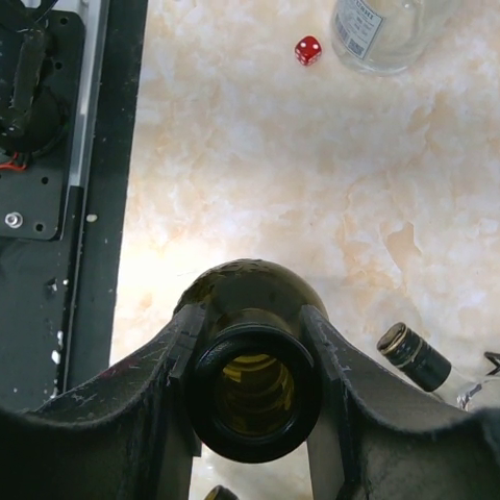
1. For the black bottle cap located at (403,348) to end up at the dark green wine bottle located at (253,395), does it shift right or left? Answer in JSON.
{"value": "left"}
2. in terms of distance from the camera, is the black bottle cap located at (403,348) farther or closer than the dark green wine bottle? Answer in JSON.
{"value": "farther"}
